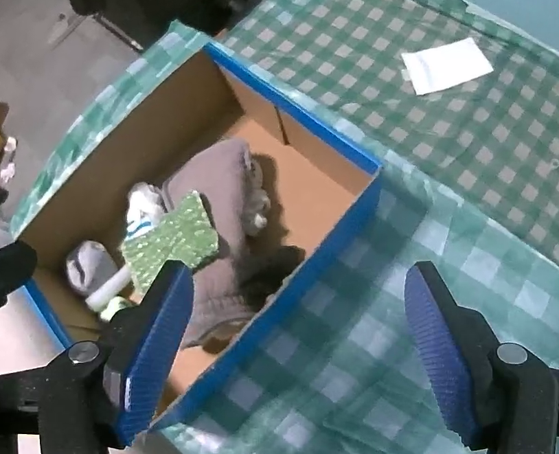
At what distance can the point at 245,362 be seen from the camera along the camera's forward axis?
0.409 metres

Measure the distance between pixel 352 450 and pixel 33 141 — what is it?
158.3cm

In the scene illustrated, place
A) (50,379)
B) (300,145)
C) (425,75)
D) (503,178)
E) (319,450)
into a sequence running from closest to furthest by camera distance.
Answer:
1. (50,379)
2. (319,450)
3. (300,145)
4. (503,178)
5. (425,75)

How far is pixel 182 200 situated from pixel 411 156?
1.767 feet

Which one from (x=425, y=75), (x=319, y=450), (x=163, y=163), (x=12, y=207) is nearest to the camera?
(x=319, y=450)

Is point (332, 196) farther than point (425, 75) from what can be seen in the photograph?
No

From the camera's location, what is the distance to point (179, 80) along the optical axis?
0.407 m

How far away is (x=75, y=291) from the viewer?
16.96 inches

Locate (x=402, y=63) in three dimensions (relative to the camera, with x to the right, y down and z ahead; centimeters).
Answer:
(27.4, -36.0, 86.8)

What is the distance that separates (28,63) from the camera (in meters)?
1.590

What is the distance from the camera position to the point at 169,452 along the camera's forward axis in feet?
2.389

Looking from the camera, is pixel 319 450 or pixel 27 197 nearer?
pixel 319 450

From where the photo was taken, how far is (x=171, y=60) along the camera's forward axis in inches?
21.06

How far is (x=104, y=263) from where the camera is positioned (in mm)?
429

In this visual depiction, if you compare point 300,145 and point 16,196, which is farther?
point 16,196

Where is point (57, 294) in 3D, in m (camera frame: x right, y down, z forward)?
(-0.230, 0.077, 0.396)

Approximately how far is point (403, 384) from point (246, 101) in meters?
0.340

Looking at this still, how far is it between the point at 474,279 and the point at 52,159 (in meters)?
0.524

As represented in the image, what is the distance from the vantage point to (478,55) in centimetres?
81.6

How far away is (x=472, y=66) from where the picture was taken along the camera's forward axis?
2.670ft

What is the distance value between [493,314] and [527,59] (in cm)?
69.8

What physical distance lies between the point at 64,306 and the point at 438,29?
93.6cm

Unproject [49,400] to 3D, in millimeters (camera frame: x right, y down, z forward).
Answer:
(-46, 36, 71)
